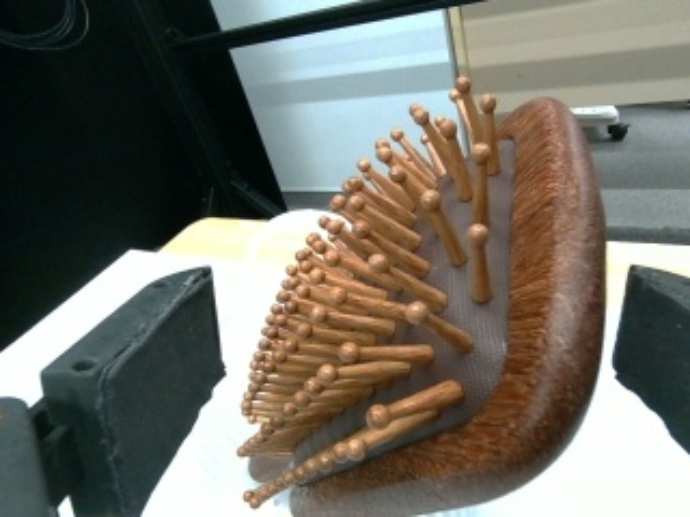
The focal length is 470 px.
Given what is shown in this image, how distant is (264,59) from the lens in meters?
1.47

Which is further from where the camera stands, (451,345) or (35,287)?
(35,287)

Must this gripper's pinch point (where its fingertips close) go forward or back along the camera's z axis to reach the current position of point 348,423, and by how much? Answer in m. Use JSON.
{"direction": "back", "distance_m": 0.028}

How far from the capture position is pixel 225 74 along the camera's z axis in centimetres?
133.0

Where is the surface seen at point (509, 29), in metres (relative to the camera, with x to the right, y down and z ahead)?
(0.406, -0.564, 1.120)

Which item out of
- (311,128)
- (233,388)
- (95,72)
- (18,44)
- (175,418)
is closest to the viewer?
(175,418)

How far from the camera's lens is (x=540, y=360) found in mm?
60

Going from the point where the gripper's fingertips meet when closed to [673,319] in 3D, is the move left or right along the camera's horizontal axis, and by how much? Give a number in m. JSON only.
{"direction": "right", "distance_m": 0.042}

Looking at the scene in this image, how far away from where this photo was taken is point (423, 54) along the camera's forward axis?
1232 millimetres

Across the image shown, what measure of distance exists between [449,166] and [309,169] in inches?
63.49

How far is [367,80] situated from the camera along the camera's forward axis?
53.11 inches

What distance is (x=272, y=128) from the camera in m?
1.62

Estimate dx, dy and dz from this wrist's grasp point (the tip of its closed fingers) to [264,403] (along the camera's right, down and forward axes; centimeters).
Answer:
(-3.6, 2.7, 0.5)

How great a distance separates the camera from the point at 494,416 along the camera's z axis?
6.4 cm

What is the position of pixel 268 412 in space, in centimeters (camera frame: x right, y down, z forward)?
(-1.9, 4.0, 12.1)

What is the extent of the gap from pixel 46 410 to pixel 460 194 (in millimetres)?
68

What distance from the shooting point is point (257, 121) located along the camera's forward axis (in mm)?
1633

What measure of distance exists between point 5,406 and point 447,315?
6.0 centimetres

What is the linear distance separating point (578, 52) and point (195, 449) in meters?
1.20

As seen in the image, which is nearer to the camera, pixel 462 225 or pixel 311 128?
pixel 462 225

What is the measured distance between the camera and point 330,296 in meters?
0.08

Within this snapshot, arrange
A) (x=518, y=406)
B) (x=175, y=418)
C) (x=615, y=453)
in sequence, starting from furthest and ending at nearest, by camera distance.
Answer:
(x=615, y=453) > (x=175, y=418) > (x=518, y=406)

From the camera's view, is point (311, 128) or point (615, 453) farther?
point (311, 128)

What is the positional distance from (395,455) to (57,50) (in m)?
1.44

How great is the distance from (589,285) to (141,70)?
4.939 ft

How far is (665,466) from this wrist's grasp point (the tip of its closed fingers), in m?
0.18

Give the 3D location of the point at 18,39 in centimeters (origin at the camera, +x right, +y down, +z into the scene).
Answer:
(-76.9, -51.7, 115.2)
